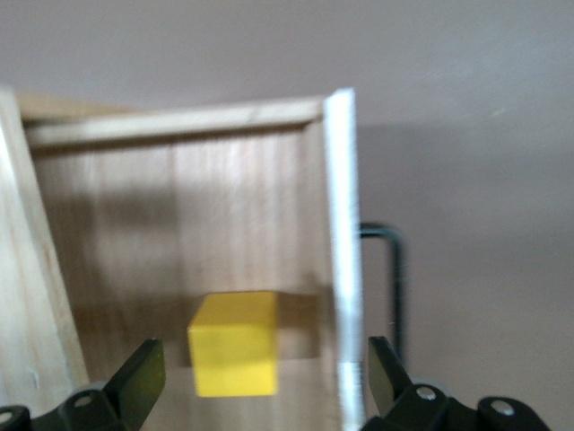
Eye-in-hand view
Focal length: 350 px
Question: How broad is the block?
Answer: 4.8 cm.

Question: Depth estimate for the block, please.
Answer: 18.7 cm.

